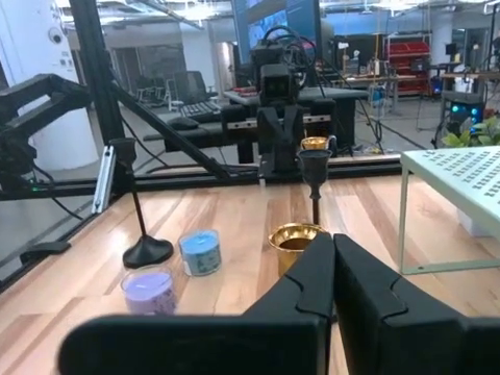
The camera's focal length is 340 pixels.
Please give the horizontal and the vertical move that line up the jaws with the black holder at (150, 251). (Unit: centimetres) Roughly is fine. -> 22 centimeters left and 19 centimeters down to line up with the black holder at (150, 251).
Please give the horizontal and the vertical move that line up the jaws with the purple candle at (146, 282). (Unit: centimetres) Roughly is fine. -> 18 centimeters left and 16 centimeters down to line up with the purple candle at (146, 282).
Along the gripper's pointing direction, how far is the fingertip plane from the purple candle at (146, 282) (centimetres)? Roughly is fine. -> Something like 20 centimeters.
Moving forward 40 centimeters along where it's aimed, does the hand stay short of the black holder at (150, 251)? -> nope
